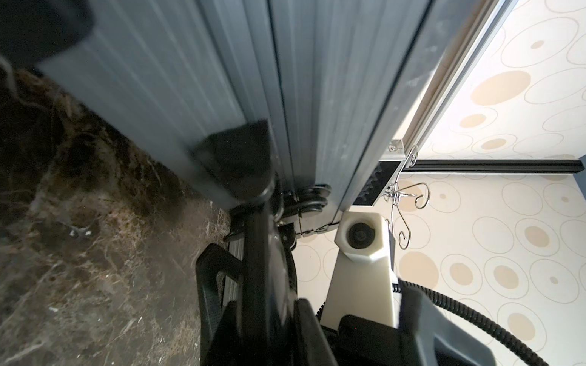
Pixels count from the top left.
Which one is farther, camera-wise: pixel (414, 260) or pixel (17, 363)?
(A) pixel (17, 363) (B) pixel (414, 260)
(B) pixel (414, 260)
Of pixel (18, 292) and pixel (390, 296), which is a longer way from the camera?
(A) pixel (18, 292) (B) pixel (390, 296)
(B) pixel (390, 296)
What's the range from the camera to pixel (439, 119)?
(A) 60.8 in (B) 28.2 in
(B) 28.2 in
At what distance from the camera does pixel (165, 266) appear?
(A) 4.6 in (B) 7.5 in
(B) 7.5 in
